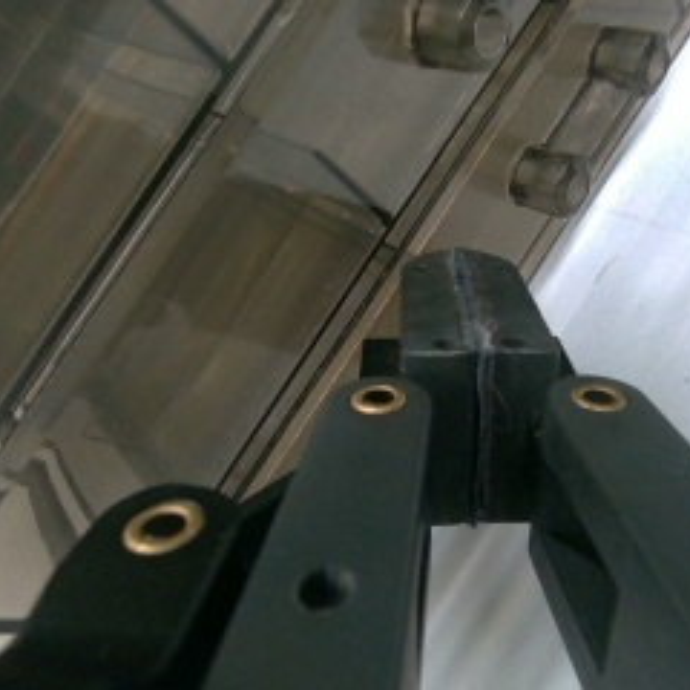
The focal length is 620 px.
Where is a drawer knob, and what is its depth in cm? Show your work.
Position in the image: (550, 179)
Endpoints: (509, 179), (586, 188)
Size in pixels = √((586 - 509)² + (188 - 179)²) = 78 px
Real size ≈ 1.3 cm
Depth = focal length · real size / size in pixels = 620 · 1.3 / 78 = 10.3 cm
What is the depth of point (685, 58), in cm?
12.0
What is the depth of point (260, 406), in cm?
9.1
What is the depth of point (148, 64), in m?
0.062
